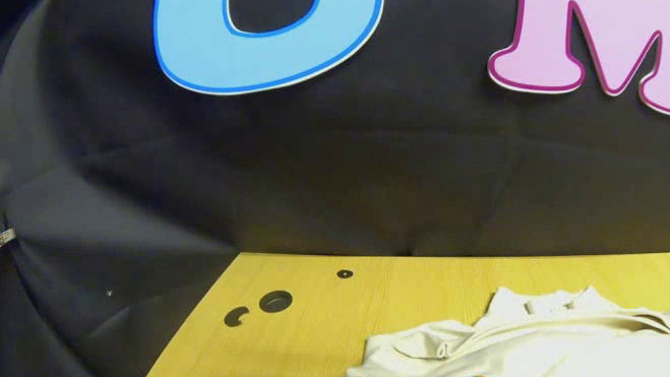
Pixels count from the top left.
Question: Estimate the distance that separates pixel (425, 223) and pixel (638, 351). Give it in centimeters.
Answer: about 36.5 cm

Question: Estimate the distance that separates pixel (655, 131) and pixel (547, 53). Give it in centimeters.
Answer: about 20.4 cm

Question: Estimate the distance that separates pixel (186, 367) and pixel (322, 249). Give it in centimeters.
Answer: about 31.8 cm

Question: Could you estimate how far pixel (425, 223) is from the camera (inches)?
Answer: about 18.4 in

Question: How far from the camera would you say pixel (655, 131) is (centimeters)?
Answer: about 27.0 cm

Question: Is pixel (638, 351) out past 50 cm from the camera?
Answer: no

